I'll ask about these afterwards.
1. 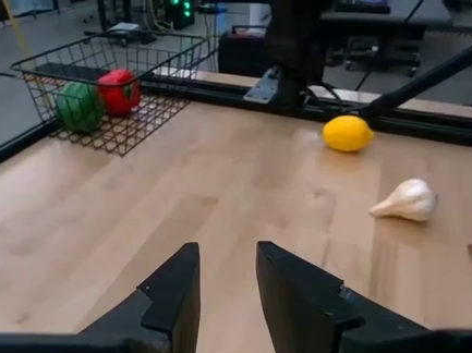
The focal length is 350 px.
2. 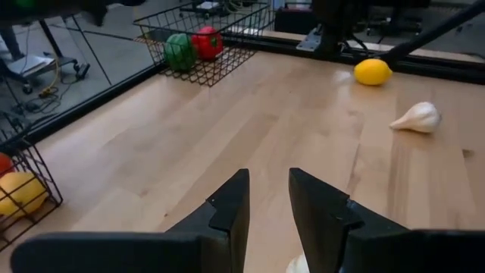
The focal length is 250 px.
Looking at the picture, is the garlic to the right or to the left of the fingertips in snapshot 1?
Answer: right
